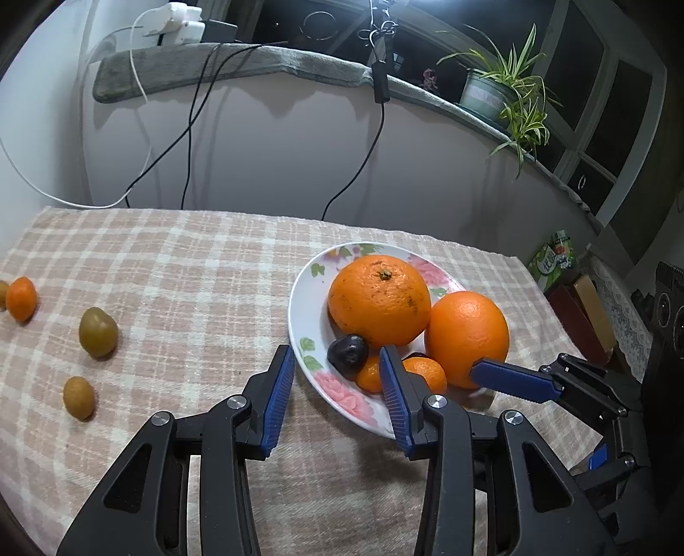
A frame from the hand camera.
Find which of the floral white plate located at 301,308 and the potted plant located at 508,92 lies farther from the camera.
The potted plant is farther.

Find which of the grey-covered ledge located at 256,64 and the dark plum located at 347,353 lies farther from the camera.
The grey-covered ledge is farther.

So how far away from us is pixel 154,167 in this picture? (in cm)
Depth: 32.3cm.

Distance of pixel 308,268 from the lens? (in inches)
Its depth is about 7.7in.

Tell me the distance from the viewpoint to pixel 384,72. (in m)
It's roughly 0.276m from the lens.

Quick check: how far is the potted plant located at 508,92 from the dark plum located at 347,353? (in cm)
About 56.6cm, straight-line.

